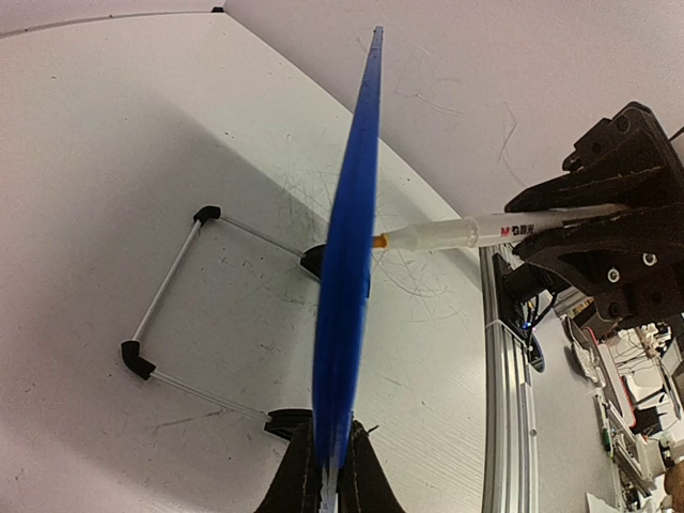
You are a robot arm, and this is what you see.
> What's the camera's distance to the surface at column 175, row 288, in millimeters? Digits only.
242
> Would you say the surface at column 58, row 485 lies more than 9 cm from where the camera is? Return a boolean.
true
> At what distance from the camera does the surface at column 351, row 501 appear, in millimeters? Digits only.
63
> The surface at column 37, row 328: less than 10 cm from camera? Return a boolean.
false
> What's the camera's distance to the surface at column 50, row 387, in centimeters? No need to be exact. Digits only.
15
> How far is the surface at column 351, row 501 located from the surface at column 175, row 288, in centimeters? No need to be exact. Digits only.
21
